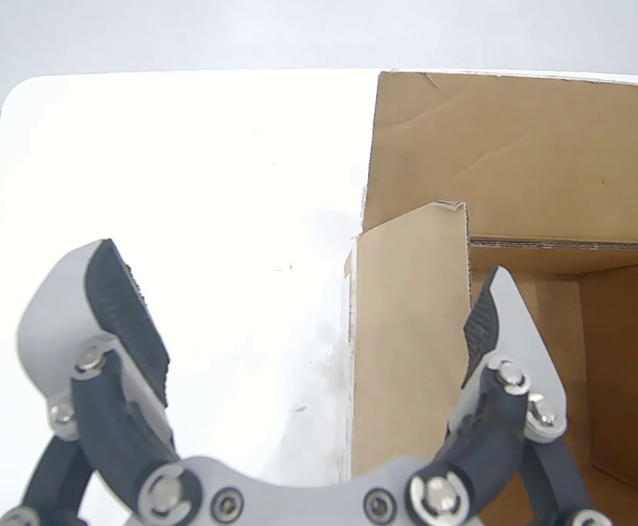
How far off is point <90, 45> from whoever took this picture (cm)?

About 115.2 centimeters

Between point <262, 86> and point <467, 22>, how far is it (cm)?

About 110.0 centimeters

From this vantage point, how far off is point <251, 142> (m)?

About 0.473 meters

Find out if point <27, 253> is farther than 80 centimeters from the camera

No

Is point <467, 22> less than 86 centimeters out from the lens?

No

